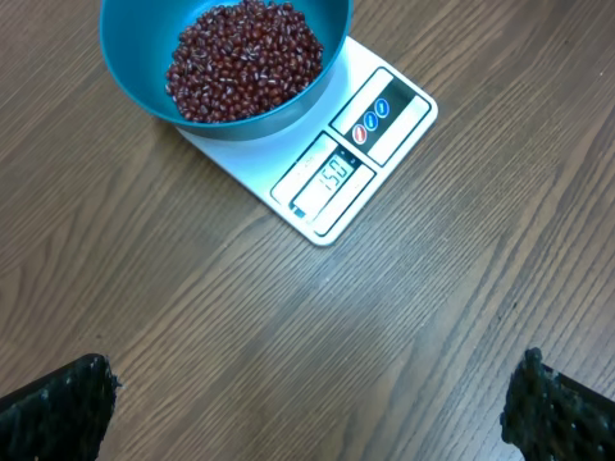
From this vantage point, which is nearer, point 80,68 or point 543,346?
point 543,346

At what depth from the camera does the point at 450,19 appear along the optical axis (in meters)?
0.365

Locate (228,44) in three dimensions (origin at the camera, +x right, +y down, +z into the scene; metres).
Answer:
(-0.060, -0.141, 0.316)

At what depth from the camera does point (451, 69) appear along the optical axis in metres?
0.355

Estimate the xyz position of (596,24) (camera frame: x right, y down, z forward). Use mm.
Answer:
(250, -178, 350)

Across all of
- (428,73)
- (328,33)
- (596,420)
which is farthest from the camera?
(428,73)

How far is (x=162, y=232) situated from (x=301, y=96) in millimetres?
175

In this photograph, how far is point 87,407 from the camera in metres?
0.087

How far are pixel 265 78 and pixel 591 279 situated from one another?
0.943 ft

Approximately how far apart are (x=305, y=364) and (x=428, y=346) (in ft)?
0.309

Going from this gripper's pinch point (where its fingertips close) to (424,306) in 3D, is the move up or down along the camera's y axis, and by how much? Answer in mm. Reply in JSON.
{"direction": "down", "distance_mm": 24}

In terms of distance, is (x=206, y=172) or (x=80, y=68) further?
(x=80, y=68)

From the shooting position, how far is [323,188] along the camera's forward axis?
12.80 inches

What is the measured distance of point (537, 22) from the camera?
0.356 m

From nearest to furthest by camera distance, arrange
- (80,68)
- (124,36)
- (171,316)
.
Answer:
(124,36) < (171,316) < (80,68)

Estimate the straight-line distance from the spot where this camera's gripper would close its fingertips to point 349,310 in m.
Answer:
0.231

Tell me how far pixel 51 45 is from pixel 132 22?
6.51 inches

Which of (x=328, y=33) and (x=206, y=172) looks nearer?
(x=328, y=33)

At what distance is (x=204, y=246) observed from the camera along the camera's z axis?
34.4cm

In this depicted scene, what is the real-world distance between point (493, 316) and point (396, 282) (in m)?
0.077

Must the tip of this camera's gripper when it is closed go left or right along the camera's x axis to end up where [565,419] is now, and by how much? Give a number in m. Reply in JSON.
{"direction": "right", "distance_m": 0.046}

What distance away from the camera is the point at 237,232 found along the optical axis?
13.53 inches

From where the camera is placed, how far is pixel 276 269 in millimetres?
334

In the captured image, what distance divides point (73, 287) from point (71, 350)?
1.99 inches

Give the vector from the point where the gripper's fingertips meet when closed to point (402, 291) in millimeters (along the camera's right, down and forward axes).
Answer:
(73, 13, 226)

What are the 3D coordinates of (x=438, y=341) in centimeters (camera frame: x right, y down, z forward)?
(9.9, 8.4, 31.1)

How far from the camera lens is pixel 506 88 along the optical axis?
0.347 m
